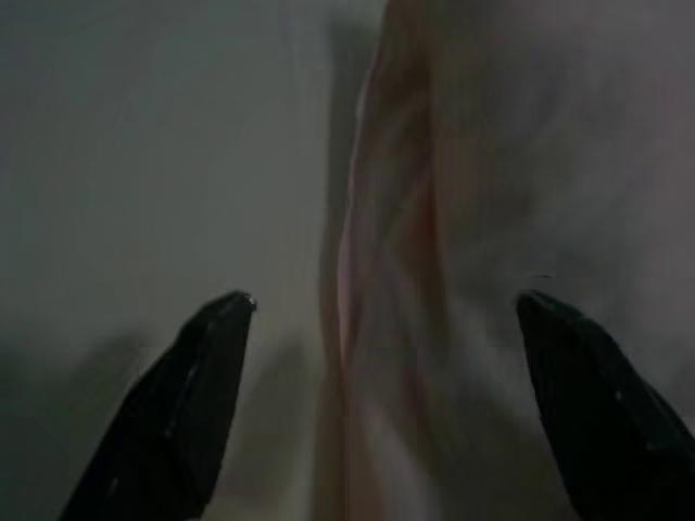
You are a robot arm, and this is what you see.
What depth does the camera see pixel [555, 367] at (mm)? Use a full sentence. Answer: From where the picture was taken, pixel [555, 367] is about 92 mm away.
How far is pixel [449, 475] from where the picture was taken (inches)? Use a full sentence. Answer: The distance between the lens and pixel [449, 475] is 5.4 in.
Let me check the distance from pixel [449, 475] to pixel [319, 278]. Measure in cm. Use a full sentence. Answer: Measured in 3D, the distance from pixel [449, 475] to pixel [319, 278] is 10.6 cm.
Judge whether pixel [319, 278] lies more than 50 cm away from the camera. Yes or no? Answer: No.
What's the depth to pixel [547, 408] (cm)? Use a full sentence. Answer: Pixel [547, 408] is at a depth of 9.4 cm.
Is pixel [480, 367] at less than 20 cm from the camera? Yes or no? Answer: Yes.
